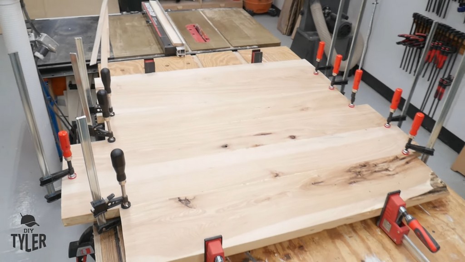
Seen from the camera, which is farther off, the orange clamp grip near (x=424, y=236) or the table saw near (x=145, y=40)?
The table saw is the farther one.
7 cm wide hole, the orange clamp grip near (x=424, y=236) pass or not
yes
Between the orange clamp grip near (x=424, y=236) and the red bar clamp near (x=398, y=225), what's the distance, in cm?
Best guess: 10 cm.
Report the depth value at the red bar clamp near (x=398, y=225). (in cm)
I'd estimate 158 cm.
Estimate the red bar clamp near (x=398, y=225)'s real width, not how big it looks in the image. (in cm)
About 10 cm, judging by the image.
